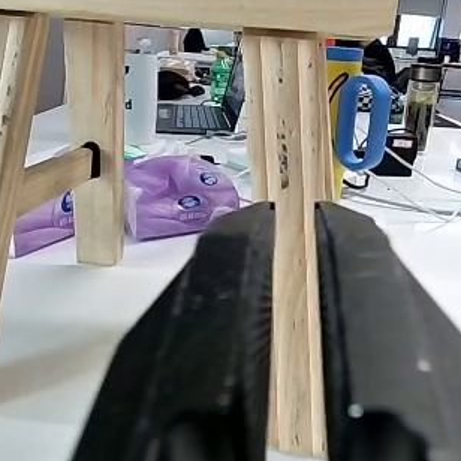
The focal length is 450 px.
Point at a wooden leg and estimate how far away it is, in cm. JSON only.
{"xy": [285, 69], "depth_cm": 21.6}
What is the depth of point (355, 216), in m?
0.088
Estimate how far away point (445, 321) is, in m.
0.066
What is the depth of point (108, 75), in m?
0.339
